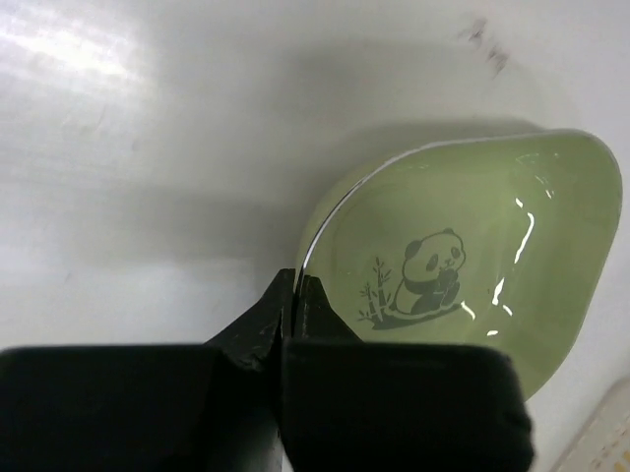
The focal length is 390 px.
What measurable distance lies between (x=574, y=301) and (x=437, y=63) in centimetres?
15.7

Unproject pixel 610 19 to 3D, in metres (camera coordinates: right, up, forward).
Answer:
(0.125, 0.093, 0.162)

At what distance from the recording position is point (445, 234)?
177 mm

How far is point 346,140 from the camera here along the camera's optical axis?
150mm

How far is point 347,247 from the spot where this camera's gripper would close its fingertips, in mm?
29

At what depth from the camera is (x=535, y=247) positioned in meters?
0.197

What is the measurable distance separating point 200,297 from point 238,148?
6.3cm

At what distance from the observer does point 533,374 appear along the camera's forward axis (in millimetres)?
227

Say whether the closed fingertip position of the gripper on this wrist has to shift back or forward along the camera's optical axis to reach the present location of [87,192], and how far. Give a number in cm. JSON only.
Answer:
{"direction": "back", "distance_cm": 1.8}

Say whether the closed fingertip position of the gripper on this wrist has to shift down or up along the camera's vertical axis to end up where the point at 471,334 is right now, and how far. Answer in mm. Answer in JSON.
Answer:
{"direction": "down", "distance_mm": 35}

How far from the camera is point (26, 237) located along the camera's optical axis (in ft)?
0.433

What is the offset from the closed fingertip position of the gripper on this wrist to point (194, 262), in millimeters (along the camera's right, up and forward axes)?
(-41, 8, 3)

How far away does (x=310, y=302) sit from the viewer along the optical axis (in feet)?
0.355

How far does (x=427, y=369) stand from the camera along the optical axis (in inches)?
1.29

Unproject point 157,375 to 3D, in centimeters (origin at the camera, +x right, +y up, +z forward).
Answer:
(-1.3, -1.1, 3.2)

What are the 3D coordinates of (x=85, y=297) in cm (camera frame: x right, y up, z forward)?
(-8.7, -2.2, 14.6)

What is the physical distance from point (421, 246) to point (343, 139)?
0.205ft

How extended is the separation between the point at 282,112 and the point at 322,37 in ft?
0.095

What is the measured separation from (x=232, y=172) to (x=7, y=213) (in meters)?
0.076

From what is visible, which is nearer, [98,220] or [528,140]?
[98,220]

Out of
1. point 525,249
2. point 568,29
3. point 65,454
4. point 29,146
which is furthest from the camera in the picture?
point 525,249

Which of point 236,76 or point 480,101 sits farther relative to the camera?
point 480,101

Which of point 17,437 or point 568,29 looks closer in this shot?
point 17,437

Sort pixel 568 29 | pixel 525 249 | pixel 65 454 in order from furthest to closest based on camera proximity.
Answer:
1. pixel 525 249
2. pixel 568 29
3. pixel 65 454

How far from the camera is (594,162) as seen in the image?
0.603 feet

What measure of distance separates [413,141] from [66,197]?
13.1 centimetres

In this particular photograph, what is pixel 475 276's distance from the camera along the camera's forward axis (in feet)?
0.634
